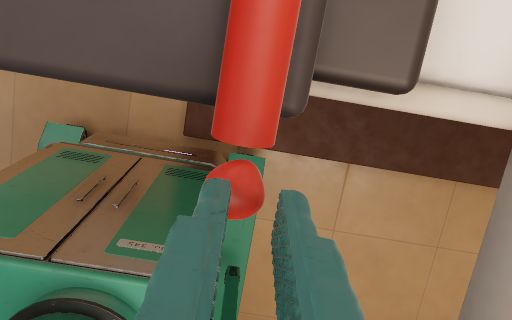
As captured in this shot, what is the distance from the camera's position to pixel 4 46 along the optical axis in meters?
0.237

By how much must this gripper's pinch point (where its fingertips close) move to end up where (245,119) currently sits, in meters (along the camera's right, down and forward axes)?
(-0.003, -0.039, 0.003)

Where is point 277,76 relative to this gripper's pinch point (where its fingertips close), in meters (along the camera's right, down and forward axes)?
(0.011, -0.057, 0.002)

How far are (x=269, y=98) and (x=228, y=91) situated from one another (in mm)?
18

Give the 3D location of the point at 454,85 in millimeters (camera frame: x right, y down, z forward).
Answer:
(130, -49, 321)

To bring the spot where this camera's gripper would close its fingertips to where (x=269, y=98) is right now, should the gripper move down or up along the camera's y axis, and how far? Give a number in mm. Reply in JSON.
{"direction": "up", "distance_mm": 48}

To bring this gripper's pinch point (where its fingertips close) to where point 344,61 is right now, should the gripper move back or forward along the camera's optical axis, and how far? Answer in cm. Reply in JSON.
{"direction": "forward", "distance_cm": 5.0}

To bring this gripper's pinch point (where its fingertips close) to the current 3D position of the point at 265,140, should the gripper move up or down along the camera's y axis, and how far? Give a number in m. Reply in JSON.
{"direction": "up", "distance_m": 0.030}

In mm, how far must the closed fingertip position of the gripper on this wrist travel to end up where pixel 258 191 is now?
9

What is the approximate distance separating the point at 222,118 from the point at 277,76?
3.0cm

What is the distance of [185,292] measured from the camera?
115mm

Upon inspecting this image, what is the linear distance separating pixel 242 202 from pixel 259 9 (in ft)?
0.263

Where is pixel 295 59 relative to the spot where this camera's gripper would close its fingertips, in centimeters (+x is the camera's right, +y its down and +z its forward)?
(2.1, -7.0, 3.1)

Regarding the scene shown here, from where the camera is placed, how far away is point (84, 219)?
69.9cm

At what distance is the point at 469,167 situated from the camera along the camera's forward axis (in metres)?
1.302

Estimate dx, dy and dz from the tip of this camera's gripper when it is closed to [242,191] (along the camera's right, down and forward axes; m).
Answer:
(-0.004, -0.008, 0.000)

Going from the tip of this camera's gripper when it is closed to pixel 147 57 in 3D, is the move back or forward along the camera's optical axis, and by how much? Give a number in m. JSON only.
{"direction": "forward", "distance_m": 0.031}

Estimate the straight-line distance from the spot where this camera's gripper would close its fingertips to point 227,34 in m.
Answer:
0.077

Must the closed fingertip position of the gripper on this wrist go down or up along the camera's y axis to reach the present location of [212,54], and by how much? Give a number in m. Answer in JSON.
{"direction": "up", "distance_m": 0.073}

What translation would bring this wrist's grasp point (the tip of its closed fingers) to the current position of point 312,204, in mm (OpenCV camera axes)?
(158, 101, 1142)
